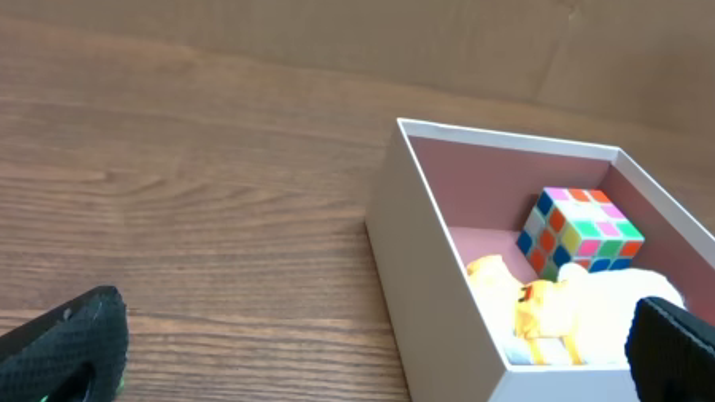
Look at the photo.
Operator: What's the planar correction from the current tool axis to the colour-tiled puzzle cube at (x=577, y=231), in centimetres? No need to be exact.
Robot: right 13 and down 14
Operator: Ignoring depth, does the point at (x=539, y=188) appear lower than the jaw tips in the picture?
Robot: no
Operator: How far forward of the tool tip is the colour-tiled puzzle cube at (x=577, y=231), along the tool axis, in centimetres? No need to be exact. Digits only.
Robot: 21
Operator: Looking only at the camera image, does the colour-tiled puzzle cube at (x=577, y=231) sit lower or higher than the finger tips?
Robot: higher
